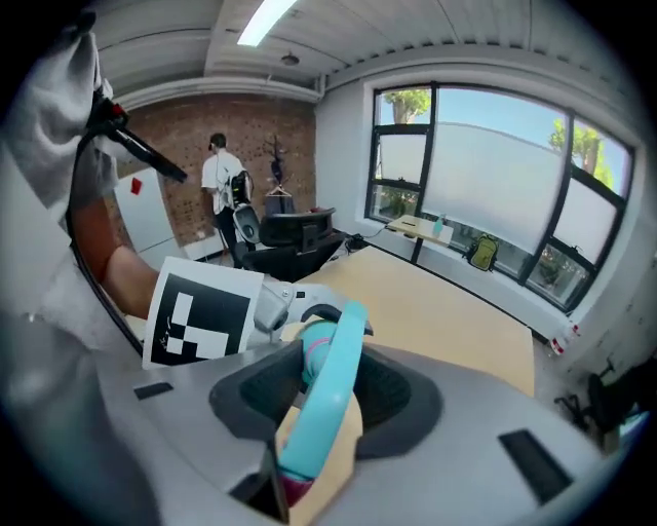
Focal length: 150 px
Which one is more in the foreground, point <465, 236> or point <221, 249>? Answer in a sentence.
Point <465, 236> is nearer.
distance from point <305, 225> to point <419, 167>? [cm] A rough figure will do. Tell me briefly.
~219 cm
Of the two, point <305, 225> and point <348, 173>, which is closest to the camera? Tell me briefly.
Looks like point <305, 225>.
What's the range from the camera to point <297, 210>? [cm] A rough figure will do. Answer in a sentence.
The camera is 298 cm from point <297, 210>.
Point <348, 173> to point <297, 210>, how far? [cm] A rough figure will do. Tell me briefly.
122 cm
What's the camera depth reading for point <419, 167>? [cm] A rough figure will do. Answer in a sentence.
I'd estimate 177 cm.
